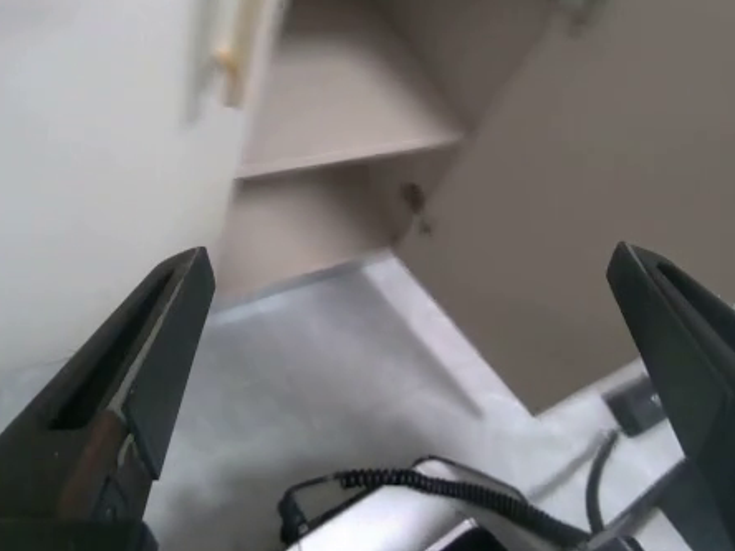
[INFO] depth at the surface at 454,201: 33.2 in
[INFO] depth at the surface at 348,242: 37.6 in
[INFO] depth at the surface at 590,379: 31.0 in
[INFO] depth at the surface at 315,432: 34.9 in
[INFO] depth at the surface at 381,354: 39.5 in
[INFO] depth at the surface at 724,240: 22.9 in
[INFO] estimated 3D distance, the surface at 315,432 to the surface at 381,354: 7.8 in
